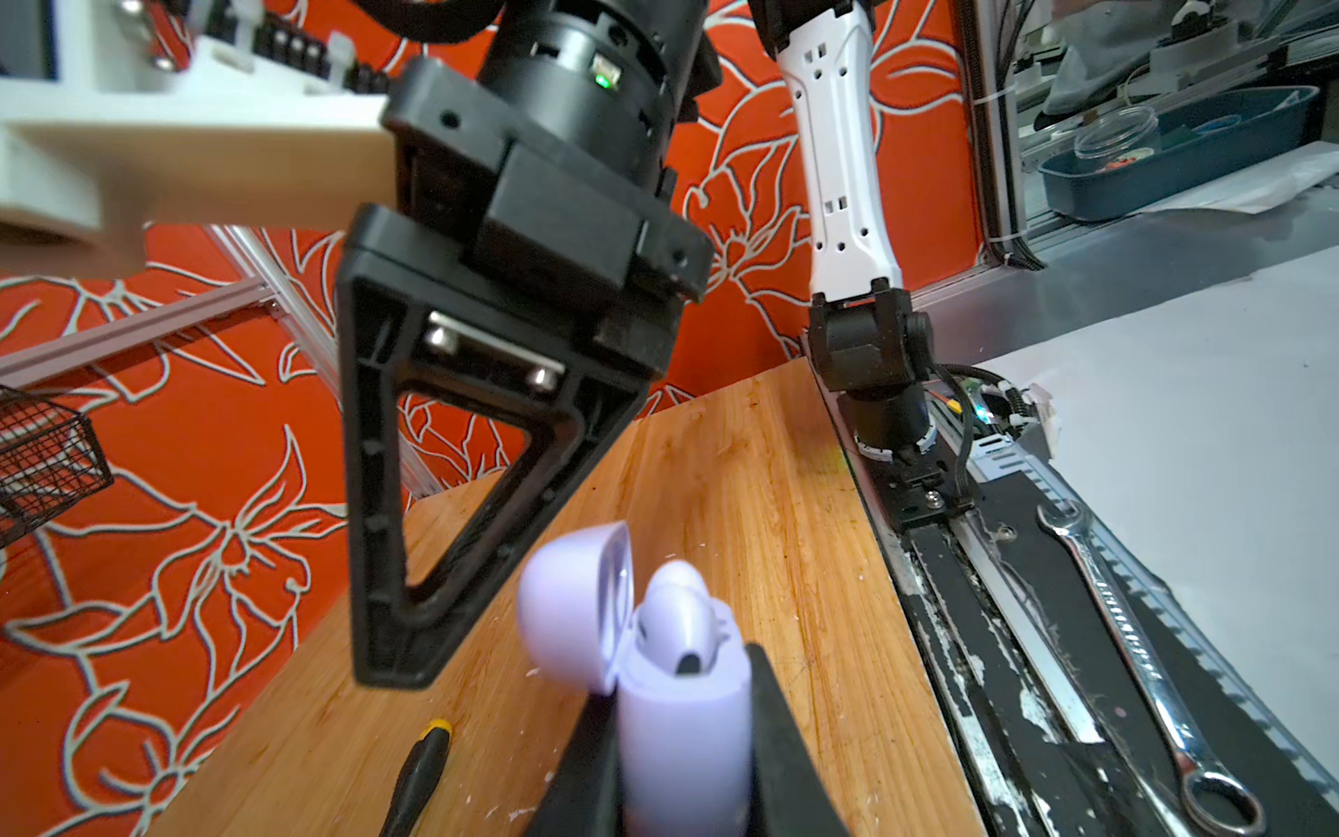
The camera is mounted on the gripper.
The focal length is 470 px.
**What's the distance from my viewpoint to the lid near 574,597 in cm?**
Roughly 7.0 cm from the viewpoint.

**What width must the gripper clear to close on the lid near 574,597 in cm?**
Somewhere near 1.9 cm.

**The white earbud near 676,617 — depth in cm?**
Maybe 7.2 cm.

